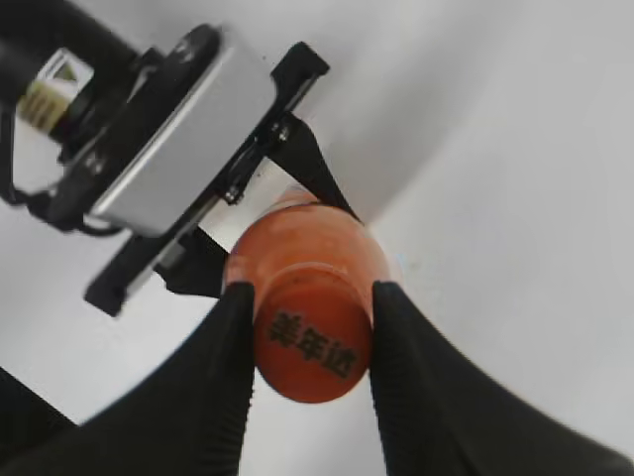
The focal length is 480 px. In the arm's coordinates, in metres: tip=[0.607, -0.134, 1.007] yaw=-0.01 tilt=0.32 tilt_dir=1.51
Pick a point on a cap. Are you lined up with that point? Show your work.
Cap: at (311, 341)
Spot straight below the gripper: (314, 322)
Gap right in the picture ≈ -0.001 m
Gap up in the picture ≈ -0.002 m
Picture right, in the arm's axes = (cos(yaw), sin(yaw)) = (cos(-0.01), sin(-0.01)) = (1.000, -0.010)
Picture up, in the arm's axes = (-sin(yaw), cos(yaw)) = (0.010, 1.000)
Move = gap right * picture right + gap up * picture up = -0.001 * (1.000, -0.010) + (-0.002) * (0.010, 1.000) = (-0.001, -0.002) m
New position = tip + move = (0.607, -0.134) + (-0.001, -0.002) = (0.606, -0.136) m
Length of the move = sqrt((-0.001)^2 + (-0.002)^2) = 0.002 m
Lined up (within 0.02 m)? 0.002 < 0.02, so yes
